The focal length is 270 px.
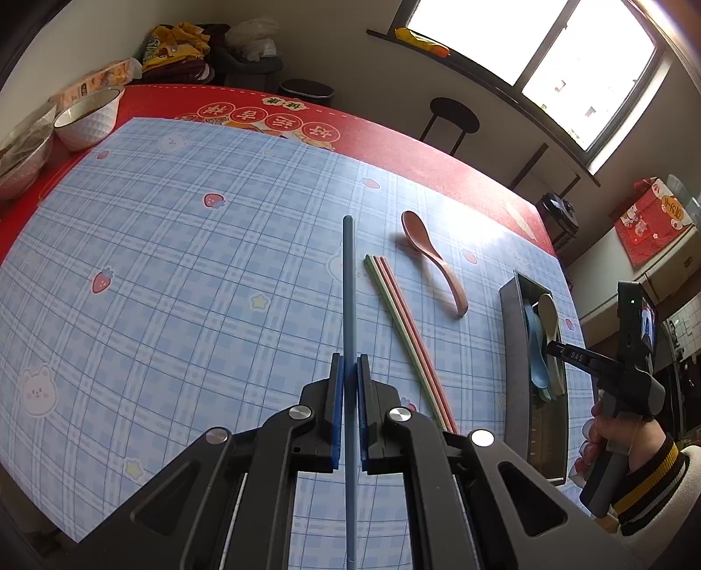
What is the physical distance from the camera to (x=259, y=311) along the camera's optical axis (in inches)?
9.06

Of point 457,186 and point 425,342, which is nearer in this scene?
point 425,342

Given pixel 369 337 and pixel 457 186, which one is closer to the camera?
pixel 369 337

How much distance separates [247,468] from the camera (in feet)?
0.210

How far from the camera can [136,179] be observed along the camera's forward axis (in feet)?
0.842

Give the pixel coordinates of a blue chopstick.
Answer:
(347, 285)

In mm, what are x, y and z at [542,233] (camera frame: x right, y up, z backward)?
(486, 147, -538)

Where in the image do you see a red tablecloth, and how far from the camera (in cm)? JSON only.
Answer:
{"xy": [432, 166], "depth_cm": 48.9}

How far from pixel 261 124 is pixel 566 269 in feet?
6.600

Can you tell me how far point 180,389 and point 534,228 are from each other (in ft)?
2.376

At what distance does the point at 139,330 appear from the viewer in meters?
0.182

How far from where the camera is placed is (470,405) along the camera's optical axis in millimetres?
245

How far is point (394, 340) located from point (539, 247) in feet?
1.550

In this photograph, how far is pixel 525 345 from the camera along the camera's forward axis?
0.861ft

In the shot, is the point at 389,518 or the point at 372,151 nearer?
the point at 389,518

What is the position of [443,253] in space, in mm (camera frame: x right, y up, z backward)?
(130, 52, -350)

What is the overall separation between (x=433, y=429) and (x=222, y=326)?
0.195 m

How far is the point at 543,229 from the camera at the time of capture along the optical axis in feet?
1.818

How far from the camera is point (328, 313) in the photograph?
25.1cm
